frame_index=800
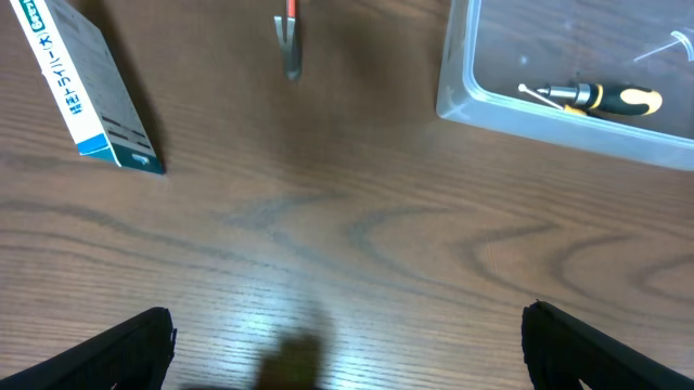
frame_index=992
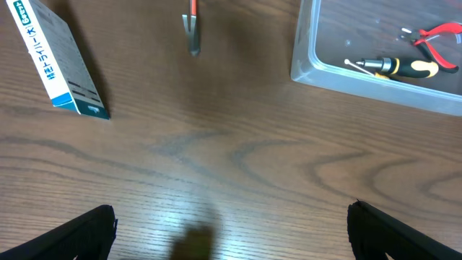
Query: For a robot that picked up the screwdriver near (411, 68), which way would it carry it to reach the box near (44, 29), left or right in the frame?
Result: left
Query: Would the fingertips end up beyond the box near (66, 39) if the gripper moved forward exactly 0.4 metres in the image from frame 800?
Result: yes
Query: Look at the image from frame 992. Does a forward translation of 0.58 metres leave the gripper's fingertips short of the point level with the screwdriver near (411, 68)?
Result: no
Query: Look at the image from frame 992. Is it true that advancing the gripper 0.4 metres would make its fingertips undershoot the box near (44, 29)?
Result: no
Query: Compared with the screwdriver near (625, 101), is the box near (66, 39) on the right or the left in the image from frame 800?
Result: left
